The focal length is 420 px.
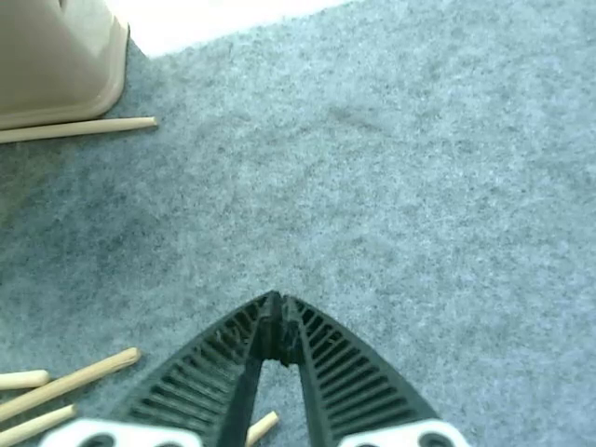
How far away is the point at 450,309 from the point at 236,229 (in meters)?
0.09

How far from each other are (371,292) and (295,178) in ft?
0.19

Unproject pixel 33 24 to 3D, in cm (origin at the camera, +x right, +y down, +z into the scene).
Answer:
(-10.5, -7.6, 15.9)

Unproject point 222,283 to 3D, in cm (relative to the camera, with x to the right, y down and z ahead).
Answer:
(-3.5, 2.4, 16.7)

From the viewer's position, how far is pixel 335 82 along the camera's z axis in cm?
20.1

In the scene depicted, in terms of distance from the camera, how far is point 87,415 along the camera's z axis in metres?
0.15

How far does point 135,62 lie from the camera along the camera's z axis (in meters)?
0.21

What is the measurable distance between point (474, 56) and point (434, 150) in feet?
0.18

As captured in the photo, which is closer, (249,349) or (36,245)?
(249,349)

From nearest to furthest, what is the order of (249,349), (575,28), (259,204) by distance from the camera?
(249,349) → (259,204) → (575,28)

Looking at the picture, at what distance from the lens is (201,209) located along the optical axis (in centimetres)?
18.0

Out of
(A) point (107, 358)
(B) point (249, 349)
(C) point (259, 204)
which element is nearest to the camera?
(B) point (249, 349)

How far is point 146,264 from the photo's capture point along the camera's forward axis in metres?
0.17

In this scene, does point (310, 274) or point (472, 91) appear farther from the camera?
point (472, 91)

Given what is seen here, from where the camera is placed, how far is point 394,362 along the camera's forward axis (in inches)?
6.00

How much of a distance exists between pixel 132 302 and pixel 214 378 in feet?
0.29

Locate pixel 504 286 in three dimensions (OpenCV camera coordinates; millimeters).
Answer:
(74, 24, 160)

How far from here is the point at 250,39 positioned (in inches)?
8.45

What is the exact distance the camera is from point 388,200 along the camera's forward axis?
17.6 cm

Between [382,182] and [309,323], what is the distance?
0.09 m

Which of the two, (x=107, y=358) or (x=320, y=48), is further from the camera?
(x=320, y=48)

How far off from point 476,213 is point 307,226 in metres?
0.07

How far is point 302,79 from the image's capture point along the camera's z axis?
203mm
